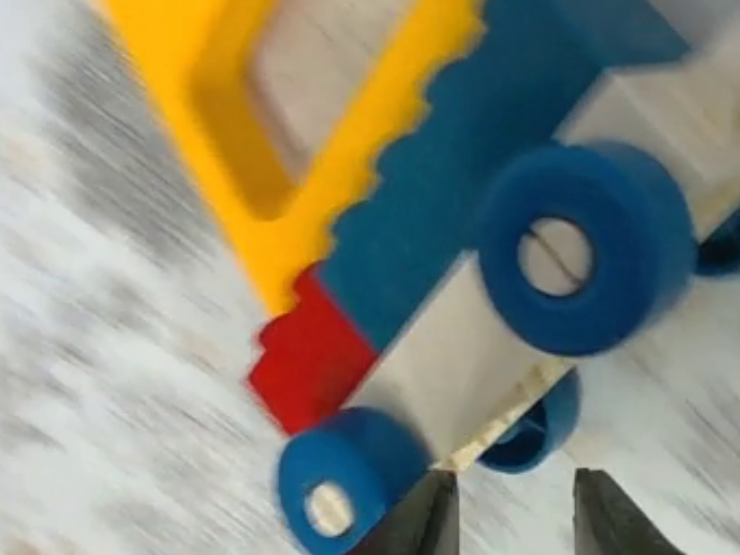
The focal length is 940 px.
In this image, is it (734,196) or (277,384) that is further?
(277,384)

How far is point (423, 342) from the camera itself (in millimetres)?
148

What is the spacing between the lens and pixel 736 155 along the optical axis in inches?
4.99

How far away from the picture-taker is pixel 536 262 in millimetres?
122

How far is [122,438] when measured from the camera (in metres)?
0.291

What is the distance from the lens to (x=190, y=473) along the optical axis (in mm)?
278

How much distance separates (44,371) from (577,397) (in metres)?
0.186

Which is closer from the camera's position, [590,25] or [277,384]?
[590,25]

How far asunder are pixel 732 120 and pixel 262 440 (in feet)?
0.535

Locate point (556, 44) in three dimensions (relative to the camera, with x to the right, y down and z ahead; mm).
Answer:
(26, -32, 132)

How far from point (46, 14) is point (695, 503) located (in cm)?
19.1

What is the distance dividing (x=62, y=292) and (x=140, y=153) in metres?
0.060

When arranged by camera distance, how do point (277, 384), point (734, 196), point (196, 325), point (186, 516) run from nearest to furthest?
1. point (734, 196)
2. point (277, 384)
3. point (196, 325)
4. point (186, 516)

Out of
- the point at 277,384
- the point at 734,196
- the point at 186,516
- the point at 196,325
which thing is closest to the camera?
the point at 734,196

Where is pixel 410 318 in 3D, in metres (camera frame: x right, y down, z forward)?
(0.007, 0.007, 0.153)

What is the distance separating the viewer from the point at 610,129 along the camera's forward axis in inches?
4.77

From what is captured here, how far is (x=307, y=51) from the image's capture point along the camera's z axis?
0.673ft

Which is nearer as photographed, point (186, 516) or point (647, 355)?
point (647, 355)

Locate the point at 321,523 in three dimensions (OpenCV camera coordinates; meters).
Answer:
(-0.008, 0.042, 0.160)

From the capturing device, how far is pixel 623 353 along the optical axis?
18.3 centimetres

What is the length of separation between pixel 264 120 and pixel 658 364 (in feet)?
0.330

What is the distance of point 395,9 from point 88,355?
0.150m

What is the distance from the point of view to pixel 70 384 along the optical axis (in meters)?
0.296
